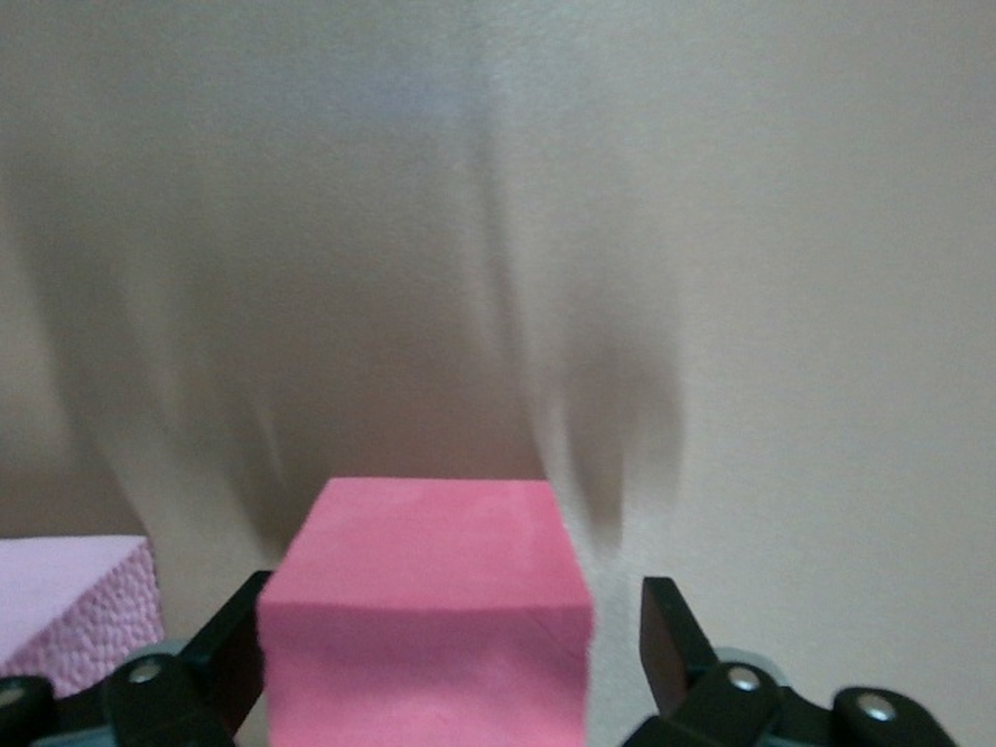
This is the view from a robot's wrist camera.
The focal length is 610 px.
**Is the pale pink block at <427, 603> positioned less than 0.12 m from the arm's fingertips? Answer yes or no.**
Yes.

